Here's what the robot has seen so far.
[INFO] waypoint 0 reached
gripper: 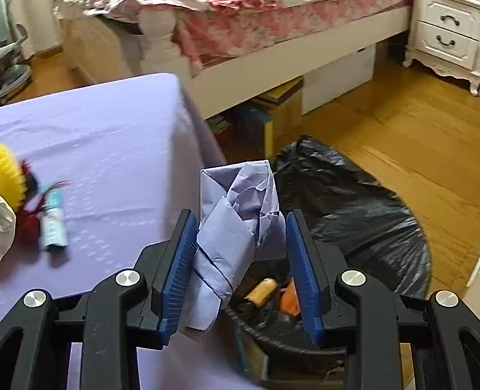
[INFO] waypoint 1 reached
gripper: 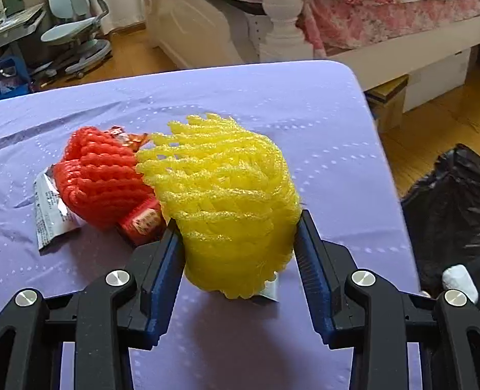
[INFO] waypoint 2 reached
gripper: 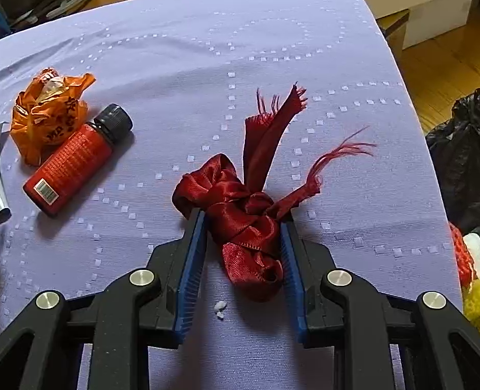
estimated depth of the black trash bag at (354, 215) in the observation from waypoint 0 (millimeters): 413
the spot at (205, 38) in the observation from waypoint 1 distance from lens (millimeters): 1106
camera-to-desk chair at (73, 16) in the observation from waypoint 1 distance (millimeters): 1904
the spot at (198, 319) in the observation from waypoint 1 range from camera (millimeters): 166
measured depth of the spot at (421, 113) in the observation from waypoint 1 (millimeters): 1180
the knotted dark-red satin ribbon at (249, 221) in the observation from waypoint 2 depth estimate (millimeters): 109
